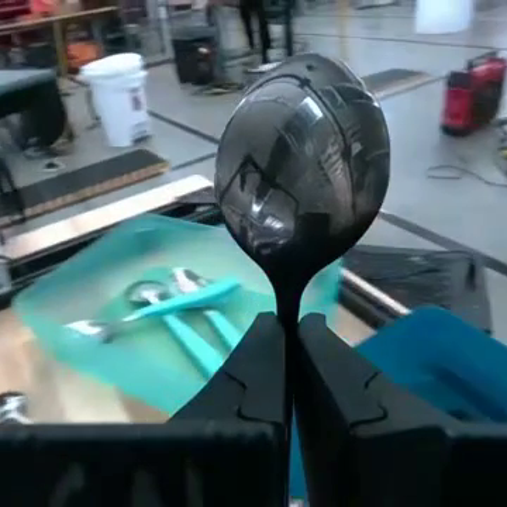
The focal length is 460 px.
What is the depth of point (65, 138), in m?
3.88
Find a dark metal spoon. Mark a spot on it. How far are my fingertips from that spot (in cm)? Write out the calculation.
Where the fingertips would meet: at (286, 334), depth ≈ 10.9 cm
Dark metal spoon: at (303, 148), depth ≈ 9.5 cm
Forward = object depth - fingertip depth = 9.5 - 10.9 = -1.4 cm
Right of the fingertips ≈ 0.2 cm
Down from the fingertips ≈ -4.1 cm
Straight-line distance = √(forward² + right² + down²) = √((-1.4)² + 0.2² + (-4.1)²) = 4.3 cm
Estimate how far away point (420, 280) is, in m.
0.90
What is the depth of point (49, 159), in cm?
358.9
